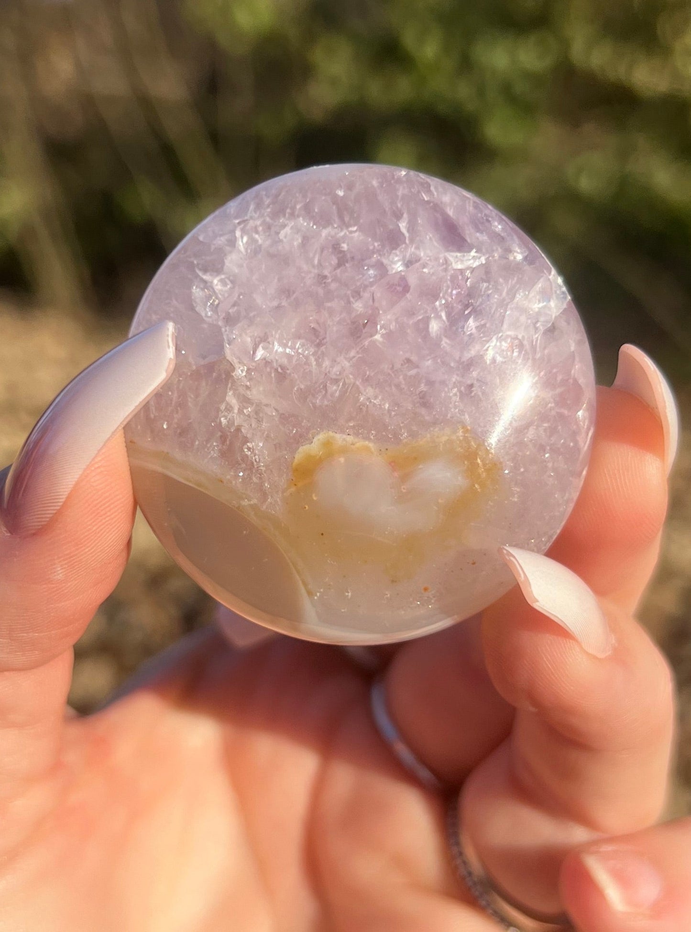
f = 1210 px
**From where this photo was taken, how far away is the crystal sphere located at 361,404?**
approx. 10.9 cm

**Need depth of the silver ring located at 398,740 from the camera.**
approx. 14.5 cm

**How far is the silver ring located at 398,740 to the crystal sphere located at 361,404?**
approx. 5.3 cm

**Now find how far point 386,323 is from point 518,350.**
approx. 1.3 cm

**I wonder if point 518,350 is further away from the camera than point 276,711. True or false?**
false

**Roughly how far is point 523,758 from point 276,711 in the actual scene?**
approx. 3.2 cm

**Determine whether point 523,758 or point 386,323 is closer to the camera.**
point 386,323

